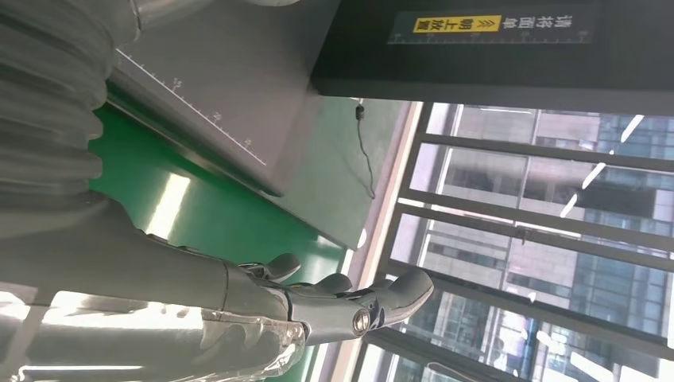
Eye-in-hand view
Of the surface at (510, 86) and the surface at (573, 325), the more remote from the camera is the surface at (573, 325).
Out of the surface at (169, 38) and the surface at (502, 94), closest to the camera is the surface at (169, 38).
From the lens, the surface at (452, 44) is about 355 mm away.
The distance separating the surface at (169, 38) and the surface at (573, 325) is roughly 2886 mm.
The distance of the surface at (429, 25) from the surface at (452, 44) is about 41 mm.
